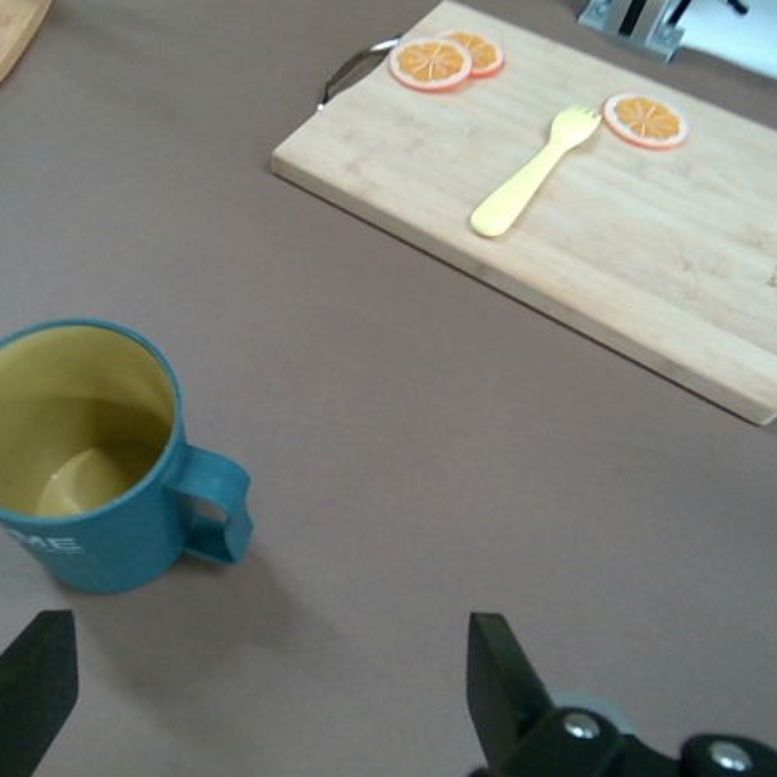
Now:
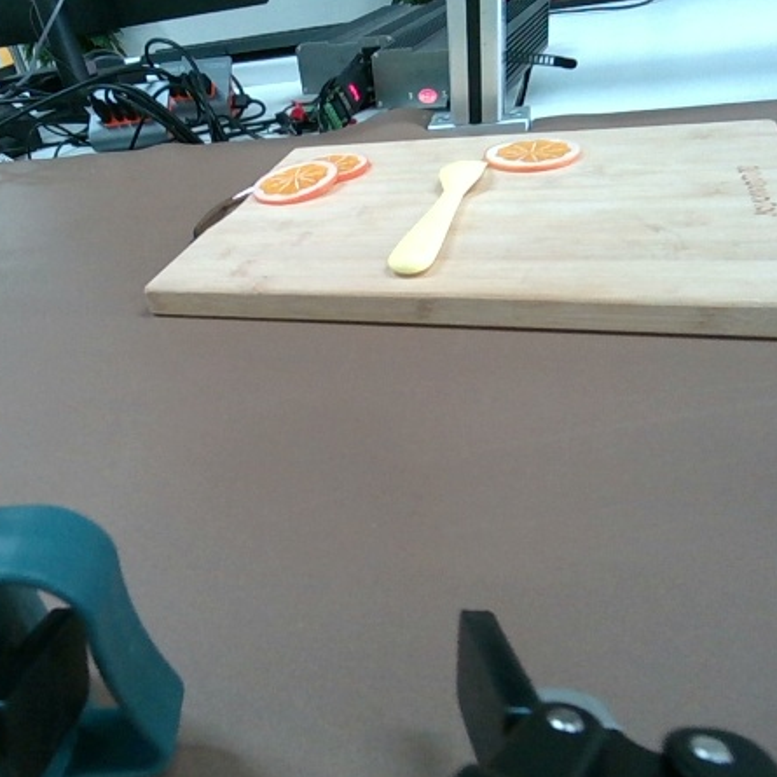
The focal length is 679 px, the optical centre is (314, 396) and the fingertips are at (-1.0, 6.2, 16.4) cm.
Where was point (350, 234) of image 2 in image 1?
[454, 160]
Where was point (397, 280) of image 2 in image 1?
[472, 236]
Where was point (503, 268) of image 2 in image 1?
[555, 258]
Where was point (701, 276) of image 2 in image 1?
[685, 333]
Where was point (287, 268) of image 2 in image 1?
[392, 180]
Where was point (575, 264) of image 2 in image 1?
[608, 279]
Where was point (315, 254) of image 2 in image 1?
[419, 172]
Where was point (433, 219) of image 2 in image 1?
[526, 177]
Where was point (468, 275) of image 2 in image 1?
[526, 254]
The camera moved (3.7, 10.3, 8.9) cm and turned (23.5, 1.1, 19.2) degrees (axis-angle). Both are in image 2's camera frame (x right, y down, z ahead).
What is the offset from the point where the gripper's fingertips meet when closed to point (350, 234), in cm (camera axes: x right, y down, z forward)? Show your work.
Match in image 1: (454, 160)
Lens distortion: small
Without the rotation = (454, 160) rotated by (-23.5, -1.1, -19.2) degrees = (397, 415)
Shift in y = 415 - 234 = 181 px
Pixels from centre = 415 - 396 = 19 px
Depth = (focal length * move down - pixels from centre * move ahead) / shift = (679 * 10.3 - 19 * 8.9) / 181 = (6993.7 - 169.1) / 181 = 6824.6 / 181 = 37.7 cm
Right of the camera = (x - centre x) * depth / focal length = (350 - 314) * 37.7 / 679 = 2.0 cm
Down from the camera = (y - centre y) * depth / focal length = (234 - 396) * 37.7 / 679 = -9.0 cm
Offset = (right, down, depth) - fingertips = (2.0, -9.0, 37.7) - (-1.0, 6.2, 16.4) = (3.0, -15.2, 21.3) cm
Between the fingers? no
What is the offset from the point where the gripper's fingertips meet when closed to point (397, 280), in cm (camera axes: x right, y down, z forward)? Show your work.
Match in image 1: (472, 236)
Lens distortion: small
Without the rotation = (472, 236) rotated by (-23.5, -1.1, -19.2) degrees = (441, 474)
Shift in y = 474 - 280 = 194 px
Pixels from centre = 474 - 396 = 78 px
Depth = (focal length * move down - pixels from centre * move ahead) / shift = (679 * 10.3 - 78 * 8.9) / 194 = (6993.7 - 694.2) / 194 = 6299.5 / 194 = 32.5 cm
Right of the camera = (x - centre x) * depth / focal length = (397 - 314) * 32.5 / 679 = 4.0 cm
Down from the camera = (y - centre y) * depth / focal length = (280 - 396) * 32.5 / 679 = -5.6 cm
Offset = (right, down, depth) - fingertips = (4.0, -5.6, 32.5) - (-1.0, 6.2, 16.4) = (5.0, -11.8, 16.1) cm
Between the fingers? no
